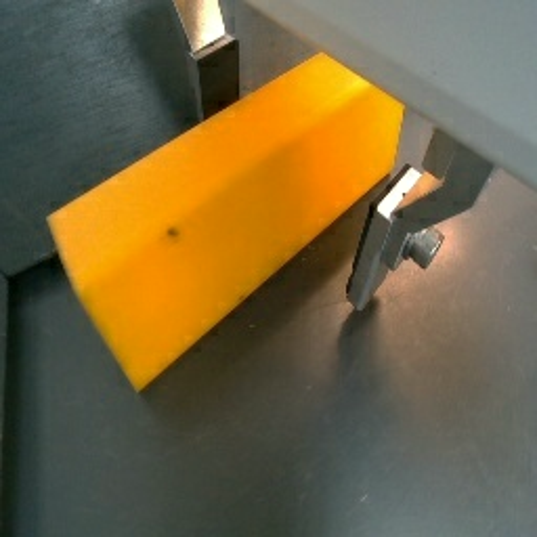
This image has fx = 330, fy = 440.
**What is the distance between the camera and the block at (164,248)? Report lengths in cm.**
About 10.2 cm from the camera.

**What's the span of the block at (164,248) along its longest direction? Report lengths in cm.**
Best guess, 14.8 cm.

